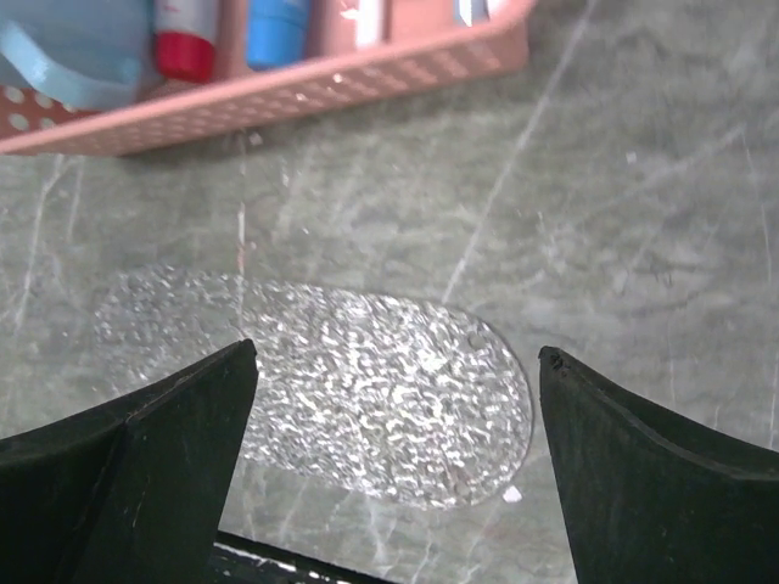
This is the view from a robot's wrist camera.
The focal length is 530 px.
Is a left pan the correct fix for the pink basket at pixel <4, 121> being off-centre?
yes
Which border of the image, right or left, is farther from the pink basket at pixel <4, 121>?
right
